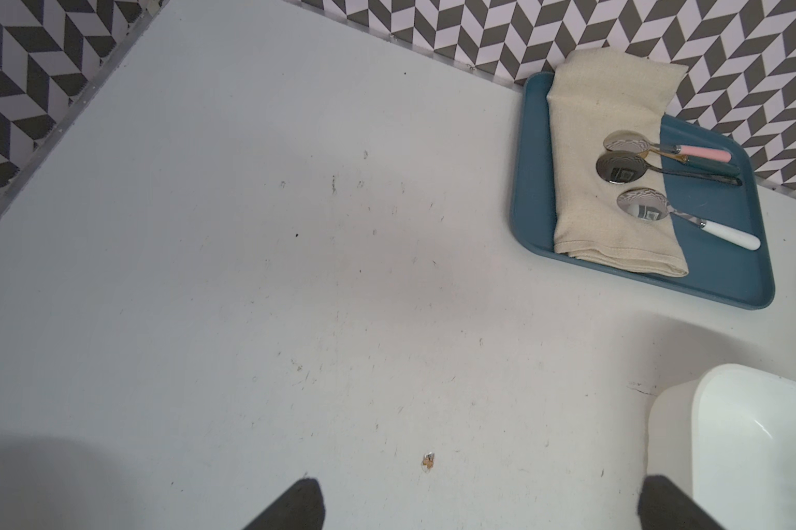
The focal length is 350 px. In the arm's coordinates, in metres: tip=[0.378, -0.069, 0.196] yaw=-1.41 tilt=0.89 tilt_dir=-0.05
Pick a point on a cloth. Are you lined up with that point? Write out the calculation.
Cloth: at (612, 90)
Going straight down, the gripper lands at: (390, 446)
Offset right in the image ≈ 0.223 m
Offset up in the image ≈ 0.345 m
Image right, in the arm's axes = (cos(yaw), sin(yaw)) = (cos(-1.41), sin(-1.41)) = (0.160, -0.987)
Image up, in the arm's axes = (-sin(yaw), cos(yaw)) = (0.987, 0.160)
Move = offset right × image right + offset up × image up = 0.223 × (0.160, -0.987) + 0.345 × (0.987, 0.160) = (0.376, -0.165) m
New position = tip + move = (0.378, -0.069) + (0.376, -0.165) = (0.754, -0.234) m
Length of the move = √(0.376² + (-0.165)²) = 0.411 m
Lined up (within 0.02 m)? 0.411 ≥ 0.02, so no
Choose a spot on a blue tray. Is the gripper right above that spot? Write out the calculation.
Blue tray: at (730, 276)
Going straight down, the gripper lands at: (390, 446)
Offset right in the image ≈ 0.366 m
Offset up in the image ≈ 0.160 m
Image right, in the arm's axes = (cos(yaw), sin(yaw)) = (cos(-1.41), sin(-1.41)) = (0.160, -0.987)
Image up, in the arm's axes = (-sin(yaw), cos(yaw)) = (0.987, 0.160)
Move = offset right × image right + offset up × image up = 0.366 × (0.160, -0.987) + 0.160 × (0.987, 0.160) = (0.216, -0.336) m
New position = tip + move = (0.378, -0.069) + (0.216, -0.336) = (0.594, -0.405) m
Length of the move = √(0.216² + (-0.336)²) = 0.399 m
Lined up (within 0.02 m)? 0.399 ≥ 0.02, so no
